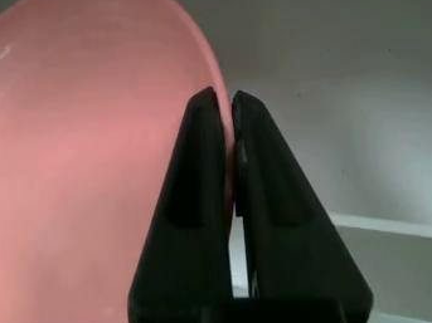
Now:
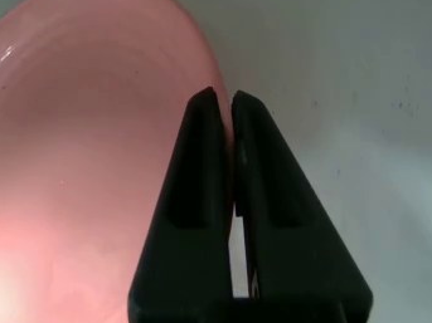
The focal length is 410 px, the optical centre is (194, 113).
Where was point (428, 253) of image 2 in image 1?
[403, 131]
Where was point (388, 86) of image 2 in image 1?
[378, 28]
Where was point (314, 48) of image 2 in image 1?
[325, 4]
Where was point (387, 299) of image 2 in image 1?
[375, 161]
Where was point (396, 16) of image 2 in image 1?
out of view
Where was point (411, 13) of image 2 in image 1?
out of view
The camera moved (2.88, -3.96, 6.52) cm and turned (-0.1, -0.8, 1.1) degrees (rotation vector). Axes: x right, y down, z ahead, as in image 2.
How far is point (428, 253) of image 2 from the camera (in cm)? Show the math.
In image 1: (403, 131)
Lens distortion: small
With the camera's turn undone = (403, 131) rotated by (0.1, 0.8, -1.1) degrees = (411, 126)
Parallax in y = 126 - 253 = -127 px
Pixels from centre = 126 - 113 = 13 px
Depth = (focal length * move down - pixels from centre * move ahead) / parallax = (410 * (-3.96) - 13 * 6.52) / (-127) = (-1623.6 - 84.76) / (-127) = -1708.36 / (-127) = 13.5 cm
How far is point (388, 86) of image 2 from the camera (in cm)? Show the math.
In image 1: (378, 28)
Lens distortion: small
With the camera's turn undone = (378, 28) rotated by (0.1, 0.8, -1.1) degrees = (383, 23)
Parallax in y = 23 - 86 = -63 px
Pixels from centre = 23 - 113 = -90 px
Depth = (focal length * move down - pixels from centre * move ahead) / parallax = (410 * (-3.96) - (-90) * 6.52) / (-63) = (-1623.6 - (-586.8)) / (-63) = -1036.8 / (-63) = 16.5 cm
